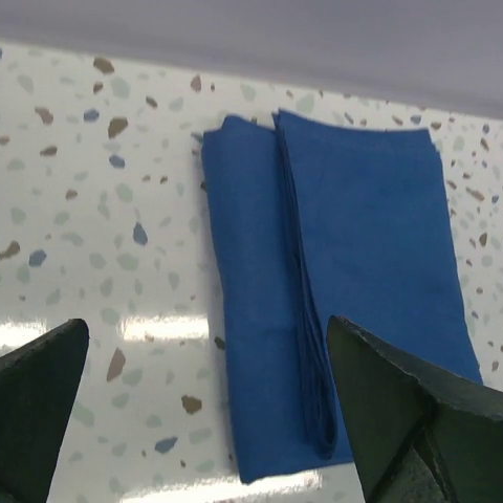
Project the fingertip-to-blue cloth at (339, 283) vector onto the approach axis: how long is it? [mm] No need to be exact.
139 millimeters.
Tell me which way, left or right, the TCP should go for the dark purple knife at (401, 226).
I can't see the dark purple knife here.
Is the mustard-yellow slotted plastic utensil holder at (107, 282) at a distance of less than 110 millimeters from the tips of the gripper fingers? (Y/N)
The camera can't see the mustard-yellow slotted plastic utensil holder from here.
